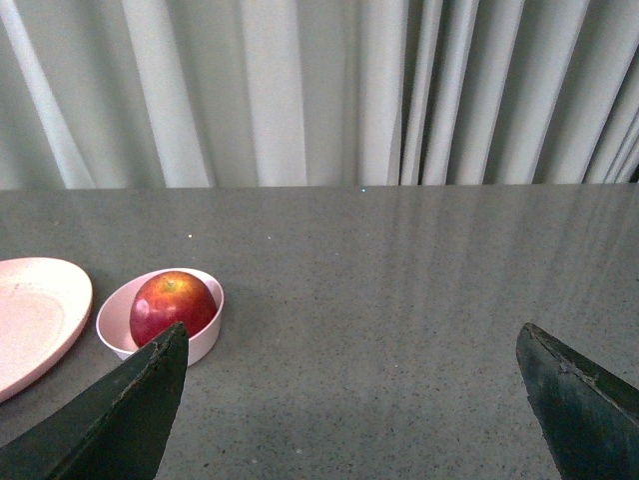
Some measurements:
Operator: What's the distance to the apple at (172,297) from the camera position? Tell me briefly.
Robot: Depth: 362 mm.
Operator: whats the distance to the bowl at (112,322) from the gripper fingers
Answer in a sentence.
Robot: The bowl at (112,322) is 368 mm away.
Operator: What side-to-side motion aligns the claw with the apple at (172,297)? Tell me briefly.
Robot: Roughly 143 mm left for the apple at (172,297).
